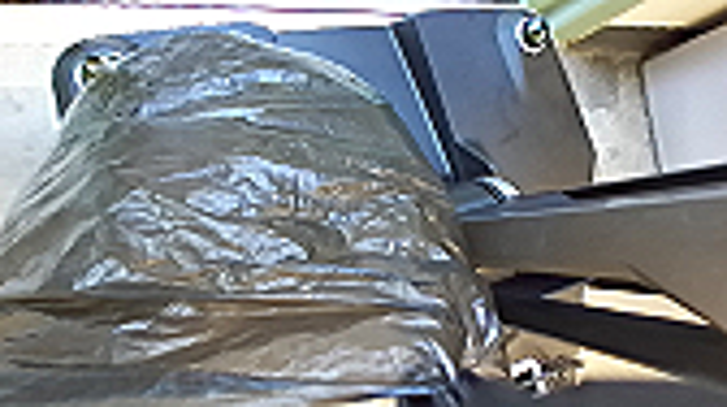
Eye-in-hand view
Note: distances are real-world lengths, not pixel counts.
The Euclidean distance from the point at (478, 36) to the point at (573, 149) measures 21 cm.
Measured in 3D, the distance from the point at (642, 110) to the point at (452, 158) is 95 cm.
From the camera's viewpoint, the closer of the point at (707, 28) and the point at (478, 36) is the point at (478, 36).
